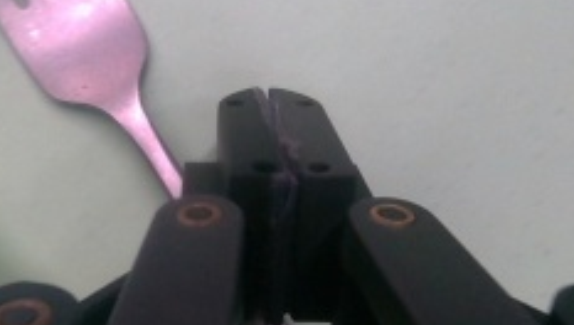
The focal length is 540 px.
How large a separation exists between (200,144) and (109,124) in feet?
0.062

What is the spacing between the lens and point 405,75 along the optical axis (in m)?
0.124

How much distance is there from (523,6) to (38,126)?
112 millimetres

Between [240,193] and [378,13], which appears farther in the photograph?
[378,13]

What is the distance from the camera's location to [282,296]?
3.45 inches

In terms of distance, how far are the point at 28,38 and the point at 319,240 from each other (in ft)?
0.231

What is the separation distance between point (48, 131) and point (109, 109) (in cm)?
1.3

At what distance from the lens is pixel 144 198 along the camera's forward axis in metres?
0.106

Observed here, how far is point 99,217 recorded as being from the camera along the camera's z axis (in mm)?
104

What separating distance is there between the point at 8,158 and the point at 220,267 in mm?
59

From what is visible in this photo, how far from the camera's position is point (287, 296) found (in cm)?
8.8

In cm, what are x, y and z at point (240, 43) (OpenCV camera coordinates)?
(-1.0, -2.5, 11.5)

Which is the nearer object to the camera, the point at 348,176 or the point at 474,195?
the point at 348,176

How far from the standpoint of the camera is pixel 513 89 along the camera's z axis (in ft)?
0.426

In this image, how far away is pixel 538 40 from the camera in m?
0.133

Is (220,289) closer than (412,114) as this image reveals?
Yes

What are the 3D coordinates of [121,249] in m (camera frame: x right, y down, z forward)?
(-0.033, 0.018, 0.104)

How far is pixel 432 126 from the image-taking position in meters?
0.124

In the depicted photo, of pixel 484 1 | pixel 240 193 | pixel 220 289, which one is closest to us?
pixel 220 289

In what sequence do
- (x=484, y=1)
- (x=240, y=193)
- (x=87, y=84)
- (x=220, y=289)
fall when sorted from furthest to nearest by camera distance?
(x=484, y=1), (x=87, y=84), (x=240, y=193), (x=220, y=289)

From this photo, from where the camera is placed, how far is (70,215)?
0.335 feet

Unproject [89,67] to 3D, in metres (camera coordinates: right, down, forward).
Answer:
(-0.040, -0.019, 0.106)

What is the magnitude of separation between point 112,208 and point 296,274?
0.042 meters
